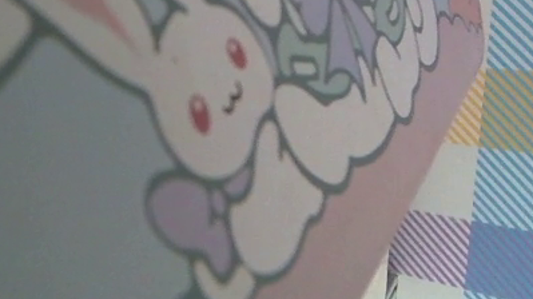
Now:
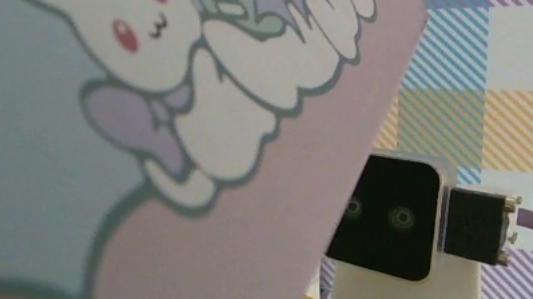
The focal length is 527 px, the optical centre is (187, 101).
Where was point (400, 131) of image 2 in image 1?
[484, 114]
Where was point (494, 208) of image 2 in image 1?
moved
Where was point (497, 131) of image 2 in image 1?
out of view
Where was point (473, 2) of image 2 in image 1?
out of view
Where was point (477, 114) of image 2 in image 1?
out of view
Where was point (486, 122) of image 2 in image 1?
out of view
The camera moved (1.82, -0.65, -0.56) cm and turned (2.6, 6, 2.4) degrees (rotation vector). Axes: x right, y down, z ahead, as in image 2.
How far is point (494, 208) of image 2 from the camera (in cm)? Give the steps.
Same point in image 1: it moved, so can't triangulate
Depth by eye ≈ 17.3 cm
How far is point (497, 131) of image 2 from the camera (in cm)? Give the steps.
Same point in image 1: out of view, so can't triangulate
Depth by eye ≈ 56.0 cm
